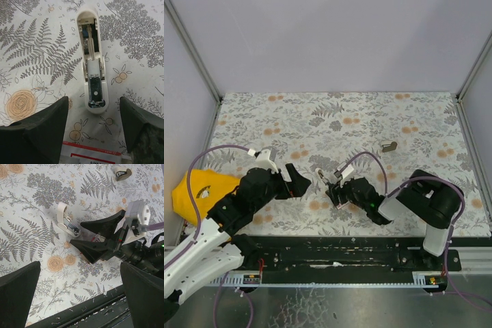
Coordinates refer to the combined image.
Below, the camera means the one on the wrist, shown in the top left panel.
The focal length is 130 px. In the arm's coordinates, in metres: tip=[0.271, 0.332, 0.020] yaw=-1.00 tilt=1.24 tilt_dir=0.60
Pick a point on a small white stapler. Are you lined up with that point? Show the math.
Small white stapler: pixel (92, 64)
Where the gripper would land, going straight down: (93, 100)
Error right in the picture ≈ 0.000 m
Error up in the picture ≈ 0.038 m
Picture right, in the arm's axes = (cos(yaw), sin(yaw)) = (cos(-1.00), sin(-1.00)) = (0.540, -0.841)
Picture up, in the arm's axes = (-sin(yaw), cos(yaw)) = (0.841, 0.540)
Move = error right × picture right + error up × picture up = 0.000 × (0.540, -0.841) + 0.038 × (0.841, 0.540) = (0.032, 0.021) m
New position = tip + move = (0.271, 0.332) + (0.032, 0.021) = (0.303, 0.353) m
Length of the move = √(0.032² + 0.021²) = 0.038 m
Lined up (within 0.02 m)? 0.038 ≥ 0.02, so no
